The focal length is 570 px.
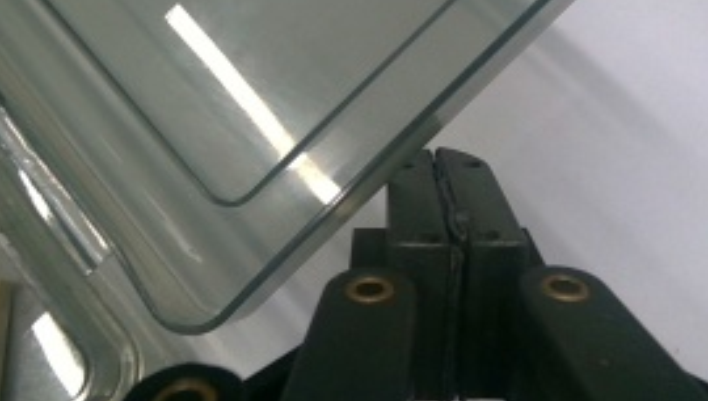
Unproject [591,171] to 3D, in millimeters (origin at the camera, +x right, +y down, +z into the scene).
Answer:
(56, -7, 130)

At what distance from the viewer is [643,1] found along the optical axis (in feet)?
0.47

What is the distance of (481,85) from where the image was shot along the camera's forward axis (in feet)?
0.43

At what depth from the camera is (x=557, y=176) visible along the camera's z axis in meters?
0.13

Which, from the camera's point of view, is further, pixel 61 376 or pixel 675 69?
pixel 675 69

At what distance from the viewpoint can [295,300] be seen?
102 mm

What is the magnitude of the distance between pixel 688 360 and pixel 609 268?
0.02 meters

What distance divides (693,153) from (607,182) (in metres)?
0.02

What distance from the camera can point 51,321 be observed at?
0.10 metres

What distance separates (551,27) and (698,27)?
0.130 ft

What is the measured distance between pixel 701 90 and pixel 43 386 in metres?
0.16

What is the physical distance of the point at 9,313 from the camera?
0.388ft

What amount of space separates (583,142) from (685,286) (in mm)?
39

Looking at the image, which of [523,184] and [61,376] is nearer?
[61,376]

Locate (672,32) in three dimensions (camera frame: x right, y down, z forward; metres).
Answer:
(0.083, -0.044, 0.141)

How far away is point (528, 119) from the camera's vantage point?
13.4cm

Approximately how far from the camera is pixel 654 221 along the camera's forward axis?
0.415ft

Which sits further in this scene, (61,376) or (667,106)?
(667,106)

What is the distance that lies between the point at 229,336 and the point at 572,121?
0.300ft

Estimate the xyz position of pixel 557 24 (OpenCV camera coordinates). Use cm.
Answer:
(5.2, -4.5, 14.1)

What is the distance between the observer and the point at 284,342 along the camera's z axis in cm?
10.1
